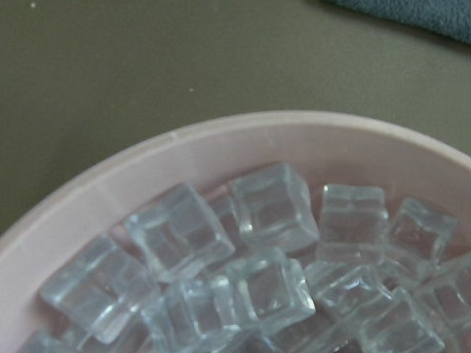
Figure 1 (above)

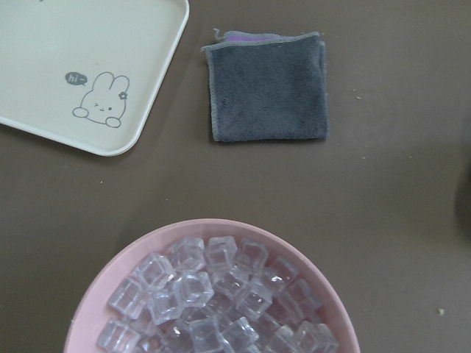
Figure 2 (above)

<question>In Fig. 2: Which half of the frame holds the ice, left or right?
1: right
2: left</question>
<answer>2: left</answer>
